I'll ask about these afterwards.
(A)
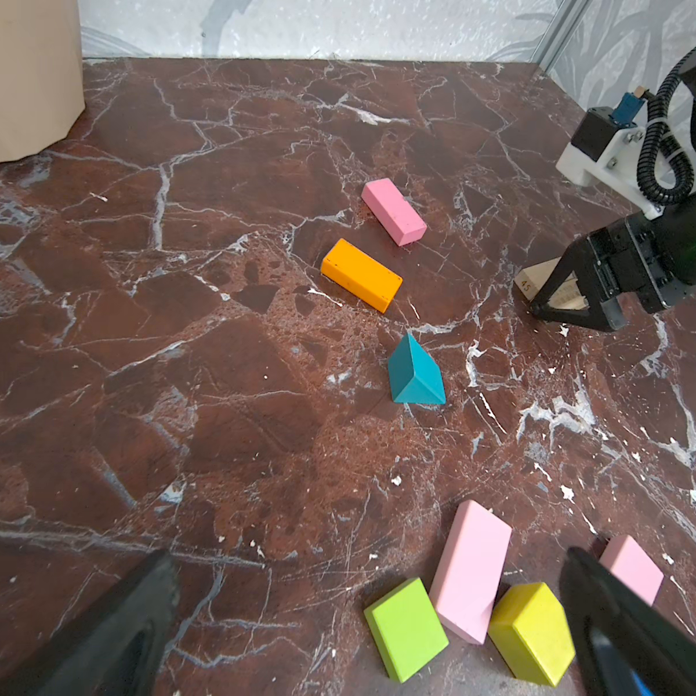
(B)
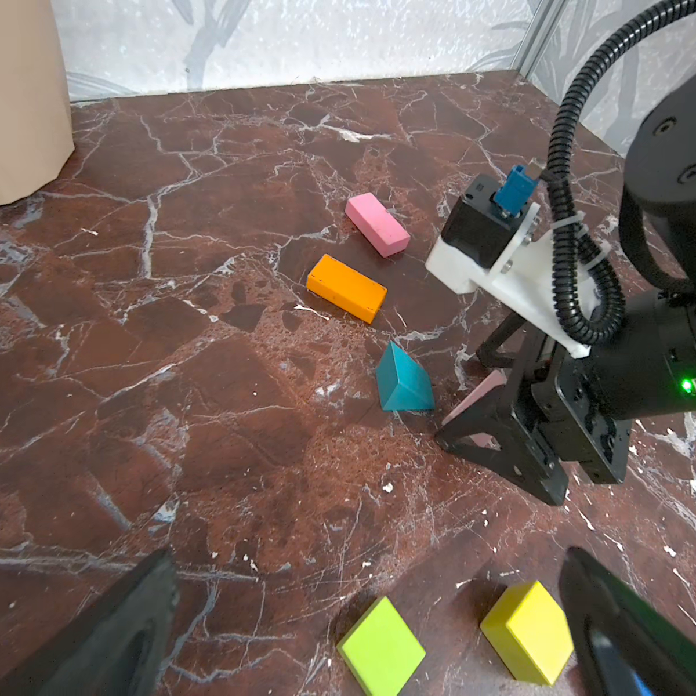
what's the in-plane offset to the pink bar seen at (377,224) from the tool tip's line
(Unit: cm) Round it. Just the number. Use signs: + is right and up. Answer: [1, 2]
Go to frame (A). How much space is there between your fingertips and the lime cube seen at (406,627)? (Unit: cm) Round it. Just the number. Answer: 12
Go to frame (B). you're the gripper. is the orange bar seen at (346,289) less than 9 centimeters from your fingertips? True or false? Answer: False
